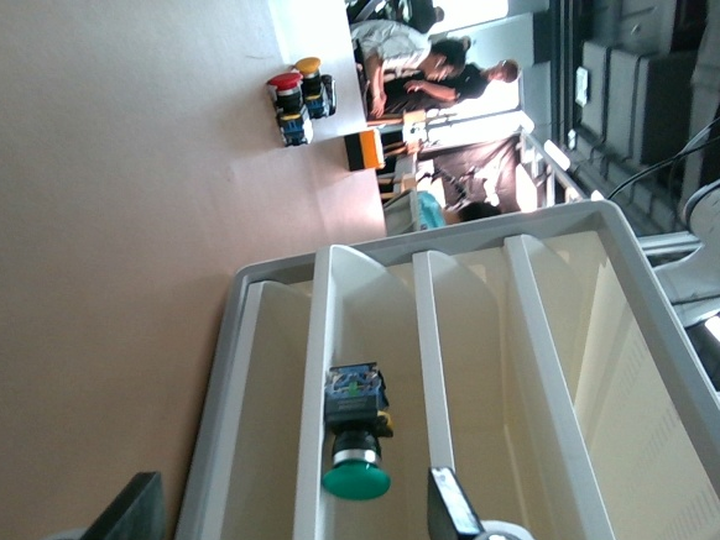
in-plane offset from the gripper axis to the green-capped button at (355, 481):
1.0 inches to the right and 1.4 inches down
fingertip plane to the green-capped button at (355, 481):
3.1 inches
